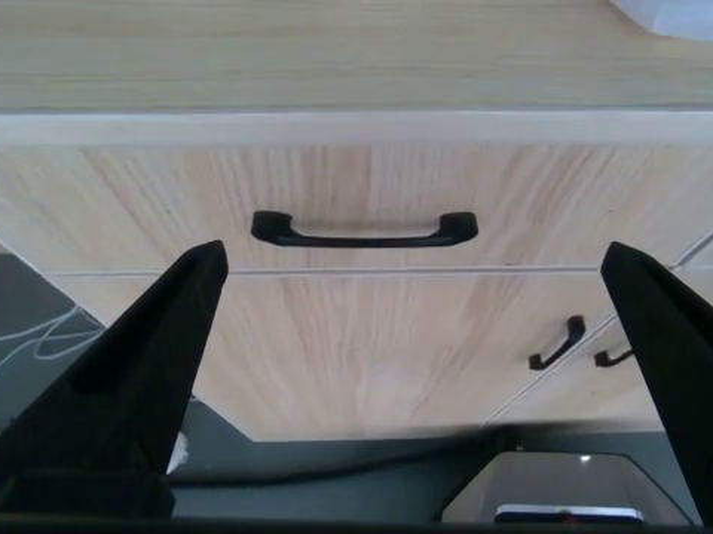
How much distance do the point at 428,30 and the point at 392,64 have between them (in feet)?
0.092

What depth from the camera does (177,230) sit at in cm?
29.3

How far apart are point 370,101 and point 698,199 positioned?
0.641ft

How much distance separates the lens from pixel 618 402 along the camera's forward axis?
72.7 cm

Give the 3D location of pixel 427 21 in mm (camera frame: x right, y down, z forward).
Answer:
(34, -116, 234)

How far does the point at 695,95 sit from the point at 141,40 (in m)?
0.249

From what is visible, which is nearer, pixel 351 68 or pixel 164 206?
pixel 351 68

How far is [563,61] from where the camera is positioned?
0.221m

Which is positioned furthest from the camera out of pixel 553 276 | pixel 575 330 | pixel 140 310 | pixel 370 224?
pixel 575 330

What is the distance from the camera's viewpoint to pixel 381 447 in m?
0.939

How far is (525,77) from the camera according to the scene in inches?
8.56

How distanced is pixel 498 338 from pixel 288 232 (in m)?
0.264

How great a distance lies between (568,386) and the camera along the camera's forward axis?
62.5 cm

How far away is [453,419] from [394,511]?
241 mm

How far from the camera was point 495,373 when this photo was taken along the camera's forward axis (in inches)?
22.08

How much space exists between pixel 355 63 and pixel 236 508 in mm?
891

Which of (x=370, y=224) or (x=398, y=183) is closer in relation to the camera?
(x=398, y=183)

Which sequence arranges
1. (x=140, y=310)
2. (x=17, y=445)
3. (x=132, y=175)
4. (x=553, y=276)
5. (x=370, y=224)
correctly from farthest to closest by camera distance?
(x=553, y=276) → (x=370, y=224) → (x=132, y=175) → (x=140, y=310) → (x=17, y=445)

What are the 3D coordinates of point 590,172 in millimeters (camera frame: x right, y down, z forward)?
(120, -48, 246)

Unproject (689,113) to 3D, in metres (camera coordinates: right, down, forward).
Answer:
(0.148, -0.068, 0.211)

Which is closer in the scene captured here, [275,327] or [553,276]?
[553,276]

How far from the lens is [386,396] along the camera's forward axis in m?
0.644

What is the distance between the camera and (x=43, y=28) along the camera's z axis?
0.234 m
